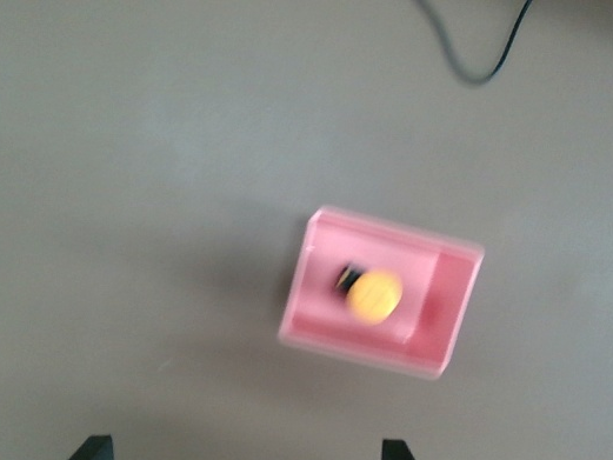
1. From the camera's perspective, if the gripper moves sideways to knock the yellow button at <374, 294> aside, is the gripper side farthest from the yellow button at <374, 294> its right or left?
left
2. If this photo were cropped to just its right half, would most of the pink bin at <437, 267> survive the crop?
yes
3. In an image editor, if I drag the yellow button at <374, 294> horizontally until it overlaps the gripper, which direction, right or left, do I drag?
left
